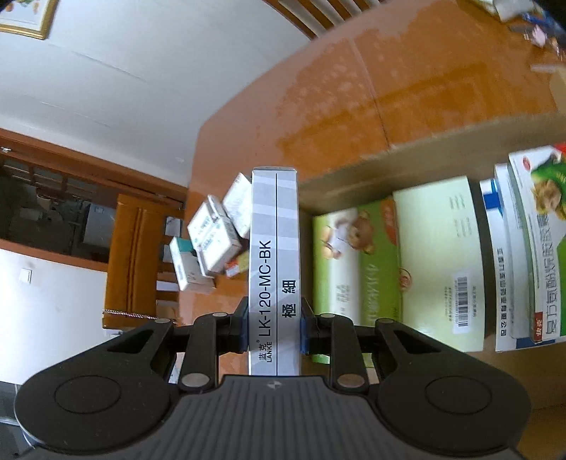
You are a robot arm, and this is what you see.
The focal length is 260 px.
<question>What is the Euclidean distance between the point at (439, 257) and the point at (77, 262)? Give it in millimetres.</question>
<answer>1887</answer>
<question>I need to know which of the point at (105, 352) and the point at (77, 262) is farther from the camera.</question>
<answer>point at (77, 262)</answer>
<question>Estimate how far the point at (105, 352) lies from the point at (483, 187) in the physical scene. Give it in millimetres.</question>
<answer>249</answer>
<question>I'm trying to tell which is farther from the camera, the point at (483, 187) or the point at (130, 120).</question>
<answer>point at (130, 120)</answer>
